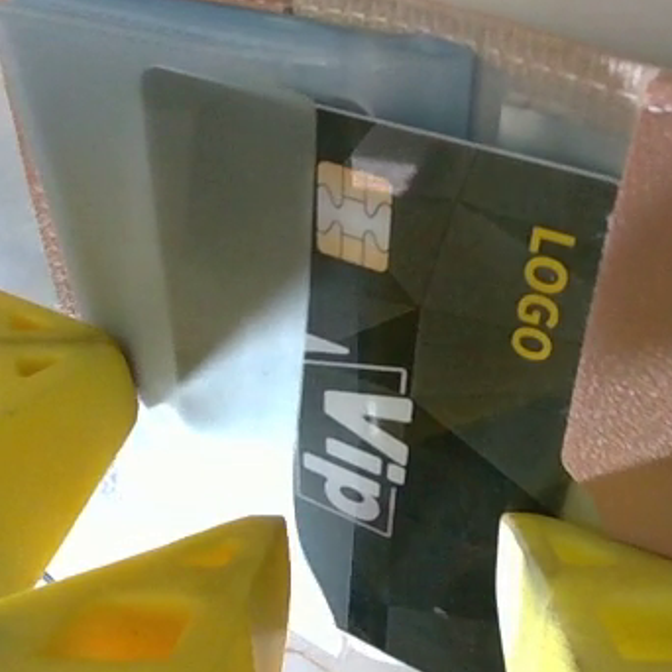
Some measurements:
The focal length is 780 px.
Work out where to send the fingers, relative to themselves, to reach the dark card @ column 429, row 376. right: 0.3 cm; up: 2.4 cm; forward: 0.2 cm
